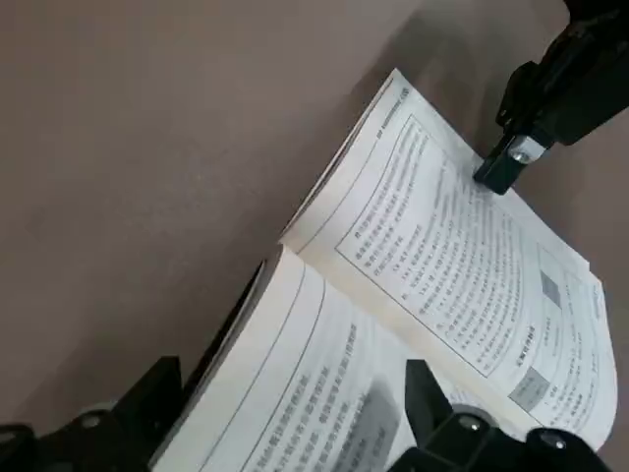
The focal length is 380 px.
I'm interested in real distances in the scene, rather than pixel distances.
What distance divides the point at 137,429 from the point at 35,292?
0.069 m

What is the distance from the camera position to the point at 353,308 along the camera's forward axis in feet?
0.563

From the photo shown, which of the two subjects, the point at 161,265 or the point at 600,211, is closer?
the point at 161,265

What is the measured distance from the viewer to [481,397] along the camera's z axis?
0.212 m

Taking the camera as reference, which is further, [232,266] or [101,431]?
[232,266]

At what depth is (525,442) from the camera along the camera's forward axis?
0.096 meters

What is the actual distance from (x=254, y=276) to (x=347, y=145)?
10.1 cm

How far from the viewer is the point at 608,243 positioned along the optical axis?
364 millimetres

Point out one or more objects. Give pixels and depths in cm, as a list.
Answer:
- book (432, 236): 22.0 cm

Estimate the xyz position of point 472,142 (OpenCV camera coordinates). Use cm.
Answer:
(12.1, -7.7, 29.5)

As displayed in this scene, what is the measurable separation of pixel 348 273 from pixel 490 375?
105 millimetres

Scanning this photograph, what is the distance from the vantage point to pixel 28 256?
14.0 centimetres

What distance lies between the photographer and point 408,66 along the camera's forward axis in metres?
0.281

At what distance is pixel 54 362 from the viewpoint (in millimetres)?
135

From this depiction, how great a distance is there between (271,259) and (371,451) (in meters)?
0.089

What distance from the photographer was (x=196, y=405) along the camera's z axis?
0.119 meters

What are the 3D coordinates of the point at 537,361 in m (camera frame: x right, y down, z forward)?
(0.134, 0.073, 0.229)

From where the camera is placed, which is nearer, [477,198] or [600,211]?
[477,198]
